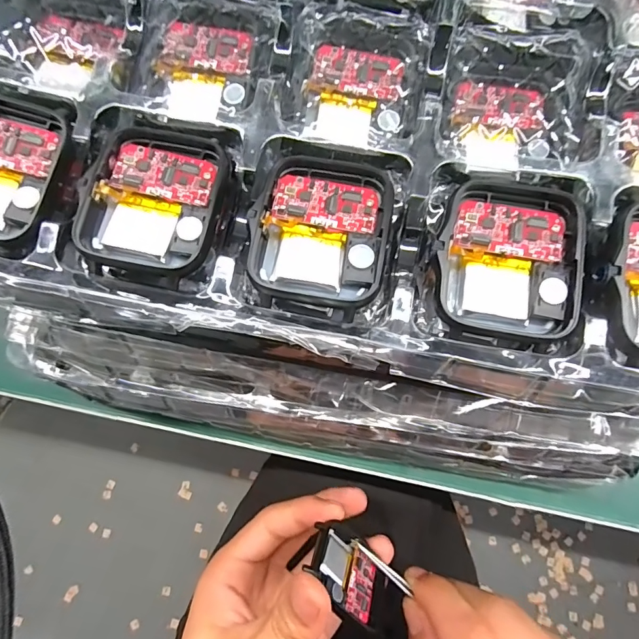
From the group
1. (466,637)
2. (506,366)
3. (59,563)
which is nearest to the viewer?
(506,366)

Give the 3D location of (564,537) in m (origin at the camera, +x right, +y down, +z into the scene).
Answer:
(0.509, 0.453, 0.874)

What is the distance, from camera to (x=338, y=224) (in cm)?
12.2

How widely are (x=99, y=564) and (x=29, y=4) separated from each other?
988mm

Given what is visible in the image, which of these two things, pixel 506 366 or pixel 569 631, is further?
pixel 569 631

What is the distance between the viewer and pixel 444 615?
0.188 metres

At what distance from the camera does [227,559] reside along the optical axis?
219 mm

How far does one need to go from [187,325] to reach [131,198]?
0.138 ft

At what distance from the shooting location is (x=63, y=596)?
32.17 inches

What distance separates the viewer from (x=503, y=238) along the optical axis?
0.119m

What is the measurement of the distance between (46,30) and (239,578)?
24.4 cm

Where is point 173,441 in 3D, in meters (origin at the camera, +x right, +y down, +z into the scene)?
(-0.315, 0.264, 0.910)

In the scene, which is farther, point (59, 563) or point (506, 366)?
point (59, 563)

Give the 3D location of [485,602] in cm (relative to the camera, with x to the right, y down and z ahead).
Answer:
(7.7, 13.2, 19.7)

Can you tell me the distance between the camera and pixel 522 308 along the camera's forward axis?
116 millimetres

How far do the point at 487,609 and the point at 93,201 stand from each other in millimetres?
231

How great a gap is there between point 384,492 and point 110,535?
31.68 inches

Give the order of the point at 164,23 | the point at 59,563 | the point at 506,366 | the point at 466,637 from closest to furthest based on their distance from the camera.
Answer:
the point at 506,366
the point at 164,23
the point at 466,637
the point at 59,563

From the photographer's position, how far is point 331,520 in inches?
8.31

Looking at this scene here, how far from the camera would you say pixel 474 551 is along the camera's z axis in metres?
0.865

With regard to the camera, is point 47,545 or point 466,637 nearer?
point 466,637

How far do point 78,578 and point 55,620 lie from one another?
0.079 meters

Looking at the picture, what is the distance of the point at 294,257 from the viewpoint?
0.119 meters
